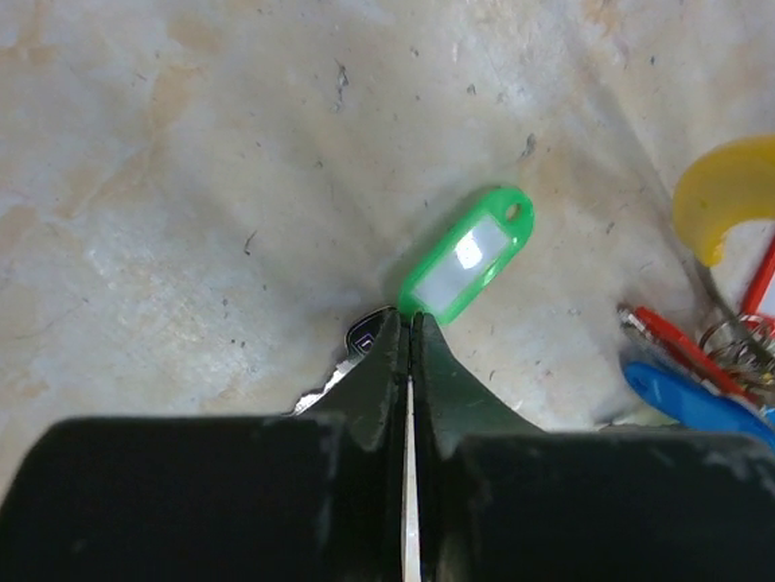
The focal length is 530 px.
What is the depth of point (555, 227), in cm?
15.5
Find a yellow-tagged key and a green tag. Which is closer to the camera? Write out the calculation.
Yellow-tagged key: pixel (748, 178), depth ≈ 9.8 cm
Green tag: pixel (486, 239), depth ≈ 14.8 cm
Depths: 9.8 < 14.8
Answer: yellow-tagged key
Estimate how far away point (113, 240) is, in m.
0.132
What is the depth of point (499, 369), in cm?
16.8
